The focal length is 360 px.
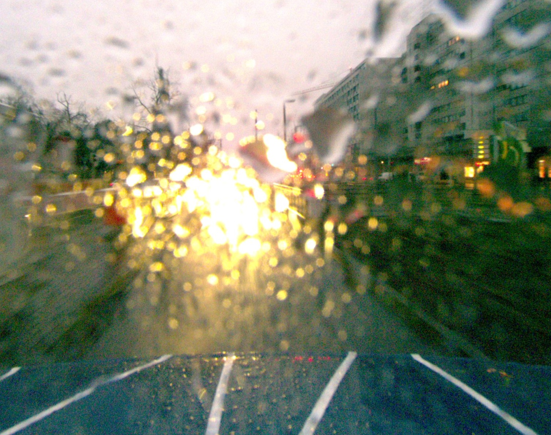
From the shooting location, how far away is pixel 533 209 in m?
18.0

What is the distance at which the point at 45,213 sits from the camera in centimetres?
464

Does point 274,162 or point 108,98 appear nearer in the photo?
point 108,98

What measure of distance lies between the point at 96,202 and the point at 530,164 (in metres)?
62.2

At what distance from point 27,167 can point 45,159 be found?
0.89 feet

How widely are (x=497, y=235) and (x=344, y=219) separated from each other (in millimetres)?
3926

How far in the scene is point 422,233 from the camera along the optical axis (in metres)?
10.2

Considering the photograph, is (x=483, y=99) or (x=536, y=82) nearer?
(x=536, y=82)

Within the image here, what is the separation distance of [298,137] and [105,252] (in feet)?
73.3

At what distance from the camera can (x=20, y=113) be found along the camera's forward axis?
14.6ft

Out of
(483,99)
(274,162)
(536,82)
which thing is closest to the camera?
(274,162)

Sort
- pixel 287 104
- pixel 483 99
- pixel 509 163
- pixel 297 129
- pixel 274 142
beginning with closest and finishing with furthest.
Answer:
pixel 287 104 < pixel 297 129 < pixel 274 142 < pixel 509 163 < pixel 483 99

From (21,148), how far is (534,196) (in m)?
25.8

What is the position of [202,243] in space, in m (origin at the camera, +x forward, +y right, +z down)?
(8.50, -1.81, 0.61)

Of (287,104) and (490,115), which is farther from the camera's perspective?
(490,115)

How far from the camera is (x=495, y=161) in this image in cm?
5362

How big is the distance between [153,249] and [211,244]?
1401mm

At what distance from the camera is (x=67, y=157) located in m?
5.27

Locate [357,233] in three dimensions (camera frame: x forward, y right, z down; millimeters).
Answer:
(9723, 1997, 375)

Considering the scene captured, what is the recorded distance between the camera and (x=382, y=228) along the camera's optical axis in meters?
10.8

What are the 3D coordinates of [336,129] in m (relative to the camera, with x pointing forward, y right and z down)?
(76.95, 12.17, -18.76)

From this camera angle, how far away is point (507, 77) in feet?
214

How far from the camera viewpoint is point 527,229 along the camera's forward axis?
37.8ft
